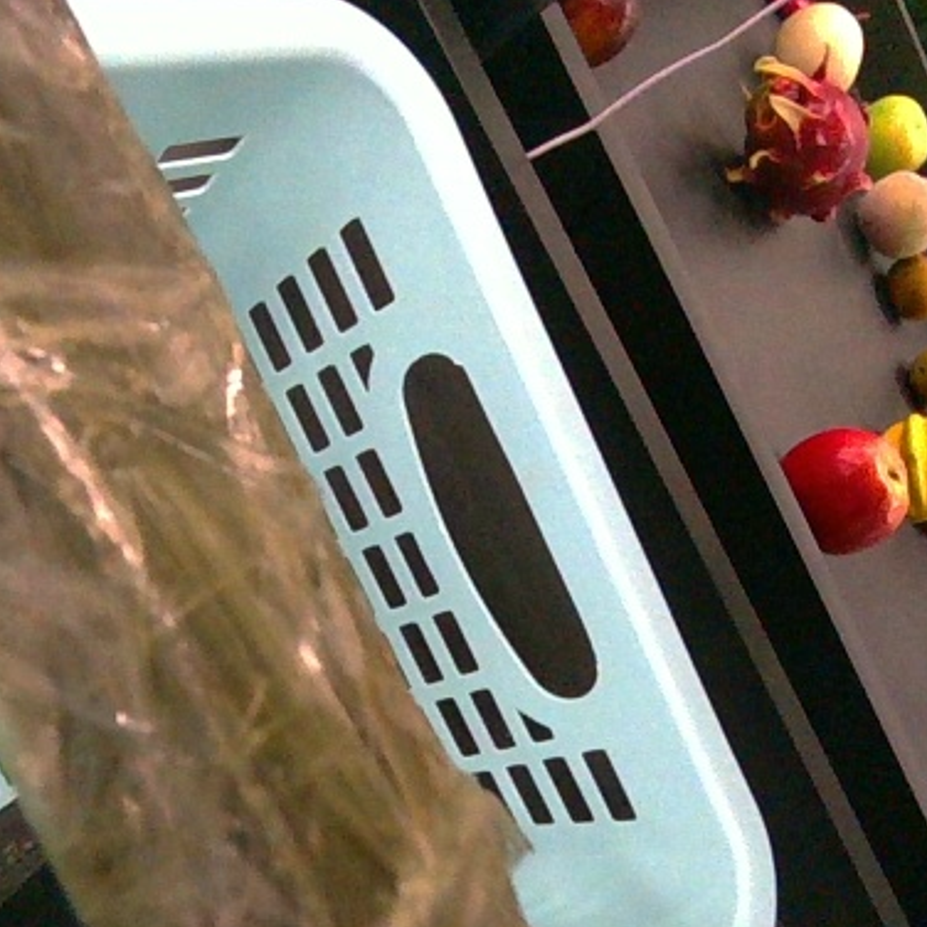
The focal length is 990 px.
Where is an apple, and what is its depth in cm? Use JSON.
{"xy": [844, 474], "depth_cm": 74.0}
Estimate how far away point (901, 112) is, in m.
1.017
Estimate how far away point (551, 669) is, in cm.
30.4
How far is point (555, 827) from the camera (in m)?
0.324
